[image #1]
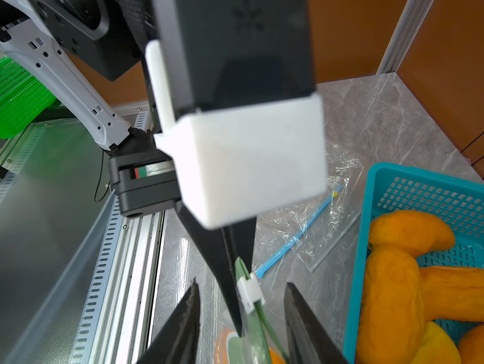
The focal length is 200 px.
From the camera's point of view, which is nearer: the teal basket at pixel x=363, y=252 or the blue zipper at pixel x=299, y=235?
the teal basket
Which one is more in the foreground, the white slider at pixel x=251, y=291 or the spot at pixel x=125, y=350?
the white slider at pixel x=251, y=291
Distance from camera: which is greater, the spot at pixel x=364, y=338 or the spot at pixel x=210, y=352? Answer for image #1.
the spot at pixel x=210, y=352
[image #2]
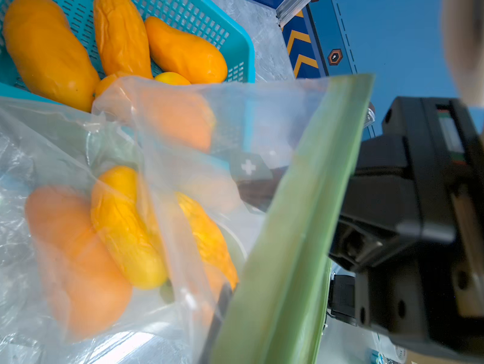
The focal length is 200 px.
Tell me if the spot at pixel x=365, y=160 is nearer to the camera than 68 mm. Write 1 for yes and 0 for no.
0
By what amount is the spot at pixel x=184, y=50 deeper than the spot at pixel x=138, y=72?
approx. 44 mm
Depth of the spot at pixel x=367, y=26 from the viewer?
approx. 576 mm
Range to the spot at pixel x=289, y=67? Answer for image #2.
approx. 666 mm
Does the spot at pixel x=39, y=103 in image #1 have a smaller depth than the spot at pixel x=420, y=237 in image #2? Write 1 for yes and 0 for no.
0
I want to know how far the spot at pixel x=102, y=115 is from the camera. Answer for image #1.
approx. 379 mm
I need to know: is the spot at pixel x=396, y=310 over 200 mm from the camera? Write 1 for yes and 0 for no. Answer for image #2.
0
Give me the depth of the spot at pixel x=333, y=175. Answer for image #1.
approx. 483 mm
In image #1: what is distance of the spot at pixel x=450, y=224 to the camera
approx. 378 mm
